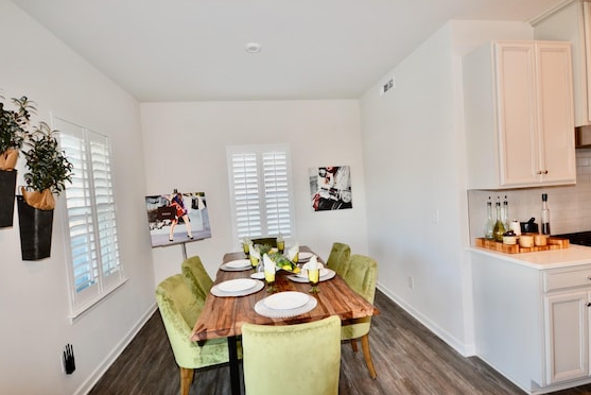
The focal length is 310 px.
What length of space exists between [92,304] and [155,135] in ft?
7.95

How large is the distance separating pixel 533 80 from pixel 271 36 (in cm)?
212

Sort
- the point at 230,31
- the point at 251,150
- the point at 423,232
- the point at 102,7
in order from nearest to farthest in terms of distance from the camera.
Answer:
1. the point at 102,7
2. the point at 230,31
3. the point at 423,232
4. the point at 251,150

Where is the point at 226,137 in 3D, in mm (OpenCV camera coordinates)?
(-983, -856, 4401)

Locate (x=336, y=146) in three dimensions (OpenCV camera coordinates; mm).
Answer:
(630, -778, 4621)

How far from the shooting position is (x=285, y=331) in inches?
54.2

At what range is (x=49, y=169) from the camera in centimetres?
199

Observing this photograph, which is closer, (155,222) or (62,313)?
(62,313)

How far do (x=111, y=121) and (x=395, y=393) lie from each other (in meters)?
3.72

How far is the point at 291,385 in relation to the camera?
1433 millimetres

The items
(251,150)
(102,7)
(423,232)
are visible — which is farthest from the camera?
(251,150)

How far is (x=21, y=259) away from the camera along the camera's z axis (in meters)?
1.95

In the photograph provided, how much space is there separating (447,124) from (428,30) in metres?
0.86

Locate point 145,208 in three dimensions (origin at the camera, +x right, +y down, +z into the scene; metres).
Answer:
(-2.01, 0.15, 4.16)

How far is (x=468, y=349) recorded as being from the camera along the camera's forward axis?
2623 mm

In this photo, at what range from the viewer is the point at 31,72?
2.18m

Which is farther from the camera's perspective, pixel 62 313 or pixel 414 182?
pixel 414 182

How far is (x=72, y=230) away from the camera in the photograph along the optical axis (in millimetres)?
2475

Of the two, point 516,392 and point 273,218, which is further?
point 273,218

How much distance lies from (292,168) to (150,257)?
7.61ft

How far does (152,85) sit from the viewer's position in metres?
3.63

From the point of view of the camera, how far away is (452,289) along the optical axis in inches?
108

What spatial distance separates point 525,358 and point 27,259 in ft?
11.1
